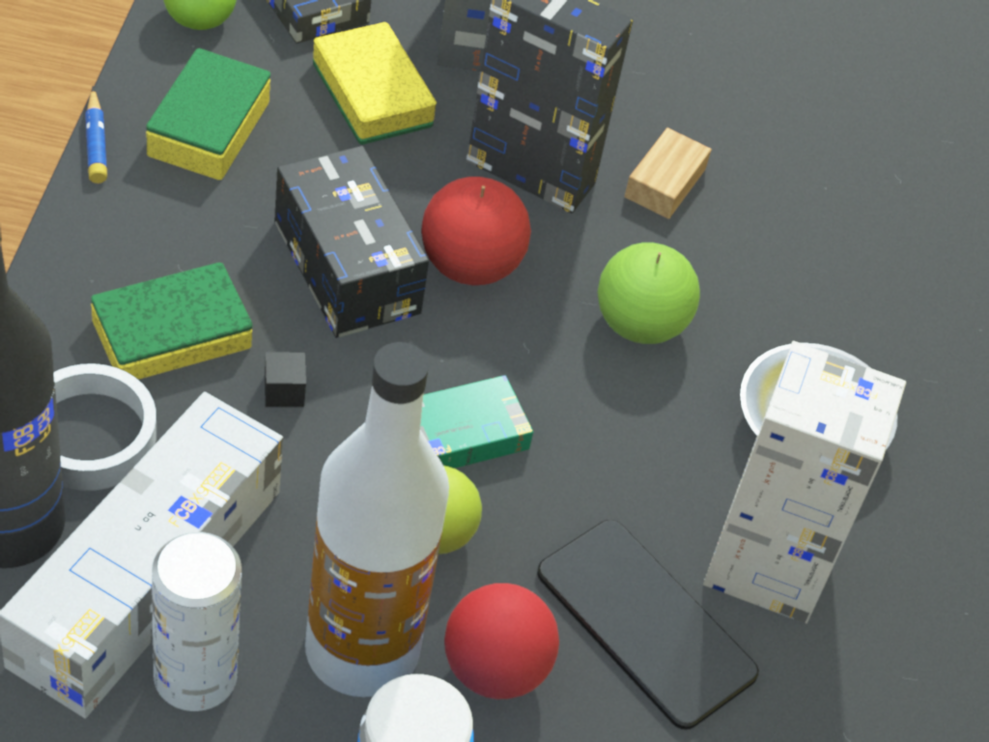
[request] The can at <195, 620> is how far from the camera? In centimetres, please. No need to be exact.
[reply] 120 cm
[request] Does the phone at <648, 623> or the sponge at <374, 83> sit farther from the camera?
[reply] The sponge
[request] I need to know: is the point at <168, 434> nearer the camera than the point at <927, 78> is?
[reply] Yep
